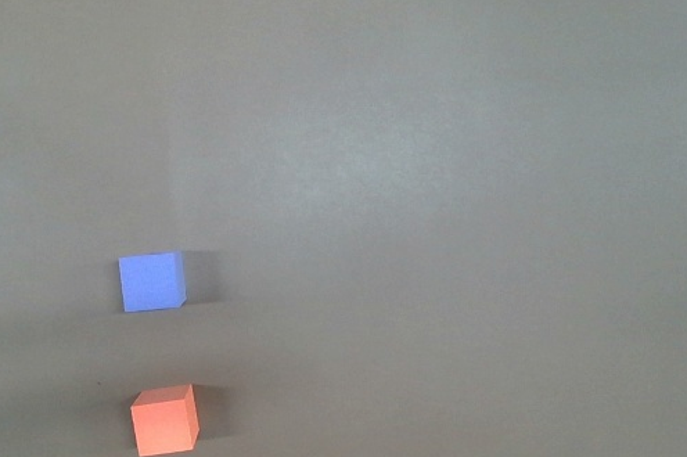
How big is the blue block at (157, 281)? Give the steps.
Actual size ≈ 6.5 cm
Opposite edges: (122, 285), (183, 279)
Apparent size = √((183 - 122)² + (285 - 279)²) = 61 px
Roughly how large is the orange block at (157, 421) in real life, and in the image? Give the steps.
Actual size ≈ 7.1 cm
Opposite edges: (133, 426), (196, 415)
Apparent size = √((196 - 133)² + (426 - 415)²) = 64 px
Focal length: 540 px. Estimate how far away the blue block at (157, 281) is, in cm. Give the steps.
Distance from the camera = focal length × actual size / apparent size = 540 × 6.5 / 61 = 57.5 cm
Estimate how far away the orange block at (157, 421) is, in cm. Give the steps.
Distance from the camera = focal length × actual size / apparent size = 540 × 7.1 / 64 = 59.9 cm
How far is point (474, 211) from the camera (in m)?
0.64
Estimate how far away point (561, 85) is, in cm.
62.0
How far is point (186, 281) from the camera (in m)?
0.64
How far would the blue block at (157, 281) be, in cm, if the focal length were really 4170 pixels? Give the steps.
Distance from the camera = focal length × actual size / apparent size = 4170 × 6.5 / 61 = 444.3 cm
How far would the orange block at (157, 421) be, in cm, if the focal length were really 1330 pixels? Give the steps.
Distance from the camera = focal length × actual size / apparent size = 1330 × 7.1 / 64 = 147.5 cm
